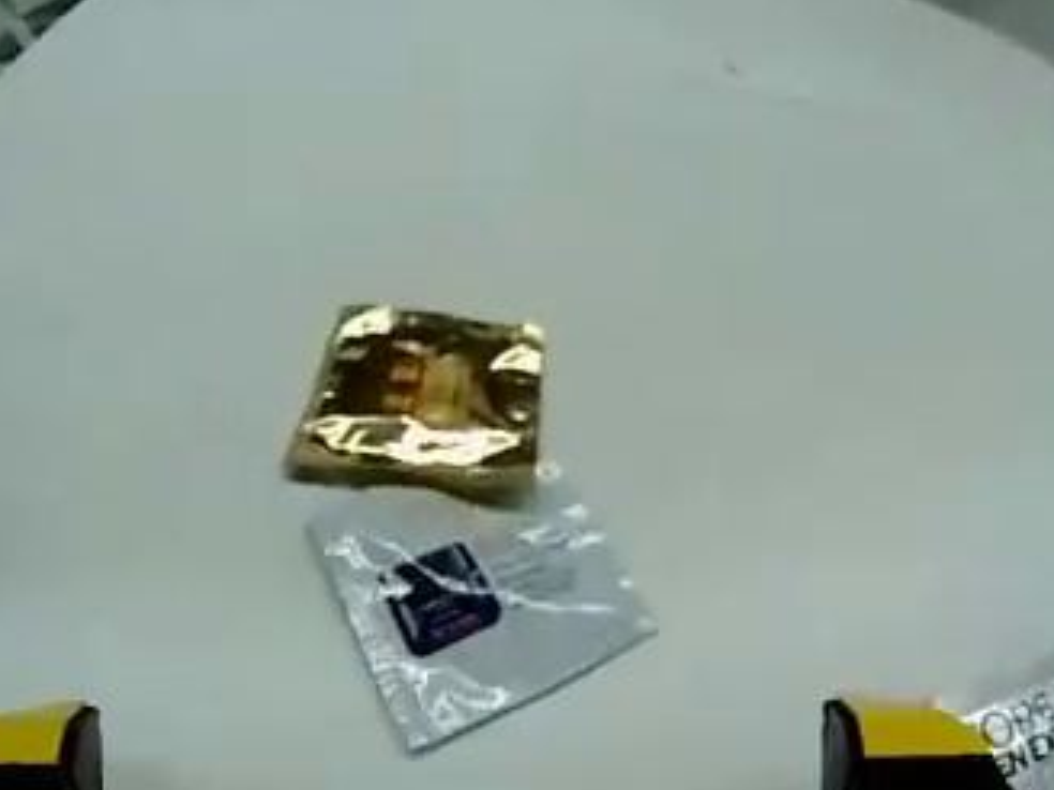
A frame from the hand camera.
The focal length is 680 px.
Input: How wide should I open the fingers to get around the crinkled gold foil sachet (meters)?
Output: 0.064 m.
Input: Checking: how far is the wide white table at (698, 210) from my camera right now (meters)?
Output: 0.251 m.
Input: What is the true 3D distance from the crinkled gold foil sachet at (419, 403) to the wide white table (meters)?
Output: 0.150 m.
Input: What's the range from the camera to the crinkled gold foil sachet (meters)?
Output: 0.186 m.
